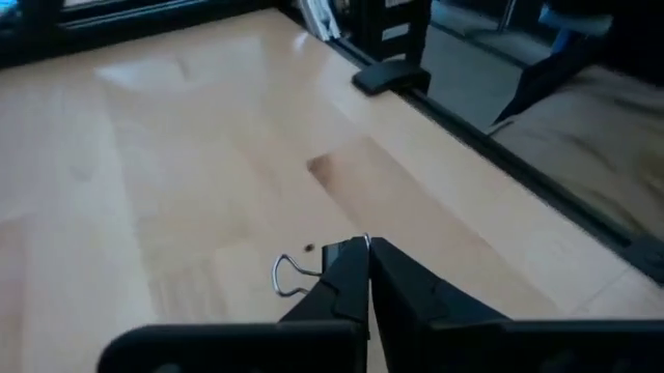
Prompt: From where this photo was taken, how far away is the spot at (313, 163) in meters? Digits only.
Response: 0.198

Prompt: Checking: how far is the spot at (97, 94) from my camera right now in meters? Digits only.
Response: 0.263

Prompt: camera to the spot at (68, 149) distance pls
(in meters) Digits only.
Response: 0.215

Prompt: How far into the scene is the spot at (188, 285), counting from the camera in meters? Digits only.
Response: 0.145

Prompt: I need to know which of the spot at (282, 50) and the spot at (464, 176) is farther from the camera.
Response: spot at (282, 50)

